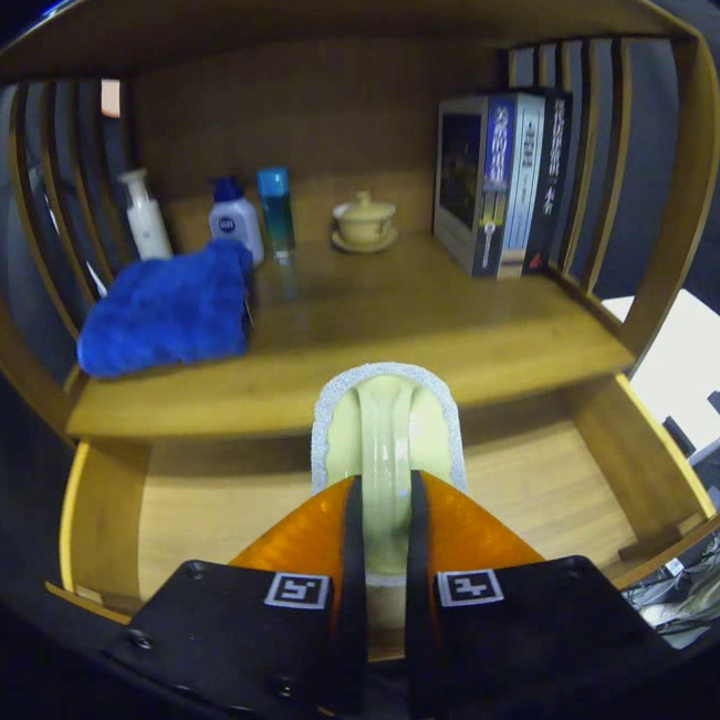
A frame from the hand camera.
Q: Estimate how far from the lens the open wooden drawer is. No need to be exact.
A: 10 inches
Q: Say the depth of the fluffy blue towel. No need to be exact.
A: 10 inches
Q: The pale green sponge — depth? No need to be exact.
A: 5 inches
Q: Can you estimate how wide the small lidded ceramic cup actually is? No need to be exact.
A: 3 inches
